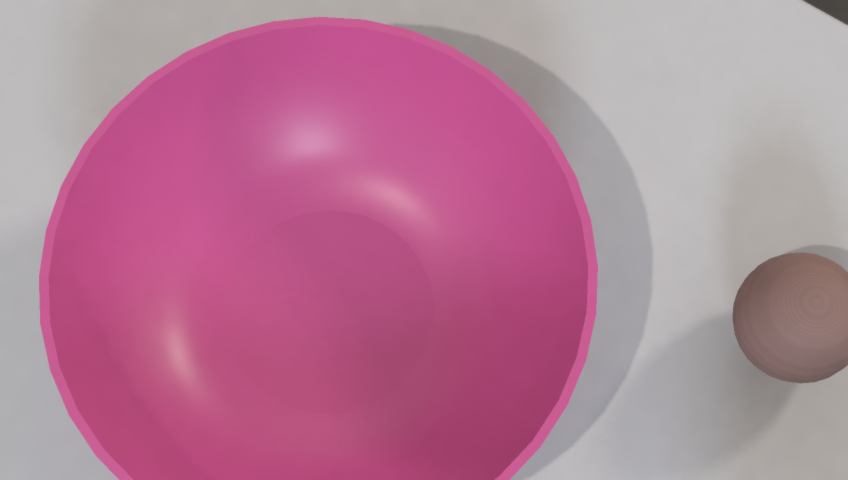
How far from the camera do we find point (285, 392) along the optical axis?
0.465 meters

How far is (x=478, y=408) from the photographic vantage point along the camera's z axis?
0.449 meters

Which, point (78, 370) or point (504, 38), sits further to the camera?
point (504, 38)

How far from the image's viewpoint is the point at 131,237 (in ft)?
1.506

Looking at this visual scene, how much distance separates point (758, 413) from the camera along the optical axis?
467mm

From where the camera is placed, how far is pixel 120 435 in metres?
0.424

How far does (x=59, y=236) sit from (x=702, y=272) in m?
0.216

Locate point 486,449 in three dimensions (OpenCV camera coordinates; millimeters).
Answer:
(19, 65, 431)

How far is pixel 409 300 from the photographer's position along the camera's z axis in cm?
47.4

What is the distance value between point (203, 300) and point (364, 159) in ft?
0.241

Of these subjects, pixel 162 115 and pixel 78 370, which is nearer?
pixel 78 370

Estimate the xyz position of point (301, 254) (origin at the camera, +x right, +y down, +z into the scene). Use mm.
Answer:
(-42, 5, 479)

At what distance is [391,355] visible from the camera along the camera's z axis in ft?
1.537

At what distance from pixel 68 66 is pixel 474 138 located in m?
0.154

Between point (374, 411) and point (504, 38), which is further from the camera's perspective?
point (504, 38)

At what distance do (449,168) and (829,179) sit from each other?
0.136 meters

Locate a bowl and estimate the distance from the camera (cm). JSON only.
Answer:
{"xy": [318, 265], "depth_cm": 47.8}

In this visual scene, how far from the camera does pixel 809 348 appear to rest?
0.435 m
